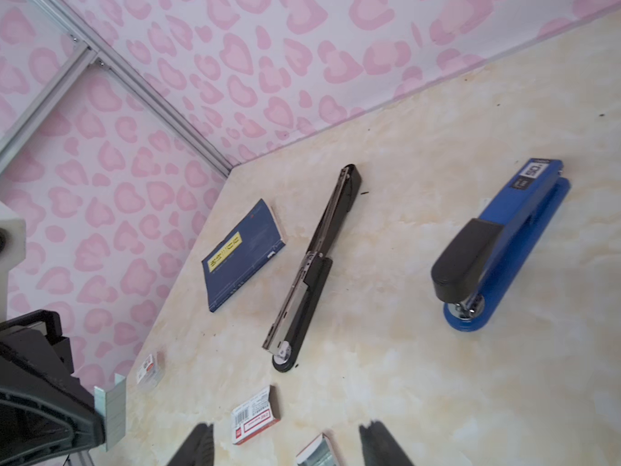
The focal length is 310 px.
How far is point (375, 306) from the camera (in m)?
0.34
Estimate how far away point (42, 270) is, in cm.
65.1
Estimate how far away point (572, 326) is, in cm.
22.3
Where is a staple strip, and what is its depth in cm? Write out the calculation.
Pixel: (110, 412)
Opposite edges: (110, 387), (110, 448)
Apparent size = 448 - 387 = 61 px
Physical size ~ 3.2 cm
Depth = focal length * physical size / apparent size = 310 * 3.2 / 61 = 16.3 cm
